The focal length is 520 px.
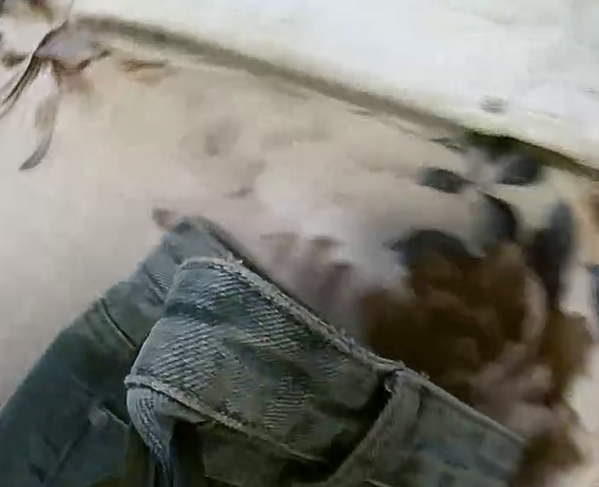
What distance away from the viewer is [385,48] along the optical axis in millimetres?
207

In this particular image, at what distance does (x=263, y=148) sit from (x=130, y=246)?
0.076 meters

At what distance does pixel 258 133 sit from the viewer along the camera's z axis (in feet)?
0.785

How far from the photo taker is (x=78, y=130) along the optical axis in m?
0.243

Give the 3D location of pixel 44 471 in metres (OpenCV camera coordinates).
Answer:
(-0.109, 0.101, 0.195)

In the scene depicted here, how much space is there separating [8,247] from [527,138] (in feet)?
0.808

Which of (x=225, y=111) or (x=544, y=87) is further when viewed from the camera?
(x=225, y=111)

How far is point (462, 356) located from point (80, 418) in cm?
16.9

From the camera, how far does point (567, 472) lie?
0.209 metres

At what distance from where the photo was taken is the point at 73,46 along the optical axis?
0.256 meters

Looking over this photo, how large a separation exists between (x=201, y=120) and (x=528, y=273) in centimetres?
16.7

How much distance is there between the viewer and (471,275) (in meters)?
0.226

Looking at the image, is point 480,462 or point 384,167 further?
point 384,167

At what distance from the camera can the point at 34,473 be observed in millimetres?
194

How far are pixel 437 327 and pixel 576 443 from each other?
0.306 feet

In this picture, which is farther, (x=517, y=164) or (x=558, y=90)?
(x=517, y=164)

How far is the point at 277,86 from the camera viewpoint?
0.245m

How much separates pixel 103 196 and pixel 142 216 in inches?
0.90

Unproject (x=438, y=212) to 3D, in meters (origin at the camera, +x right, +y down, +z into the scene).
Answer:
(0.064, -0.015, 0.231)

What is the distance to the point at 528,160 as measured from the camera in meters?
0.241

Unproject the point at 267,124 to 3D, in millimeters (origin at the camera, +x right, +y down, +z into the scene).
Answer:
(-13, -55, 240)
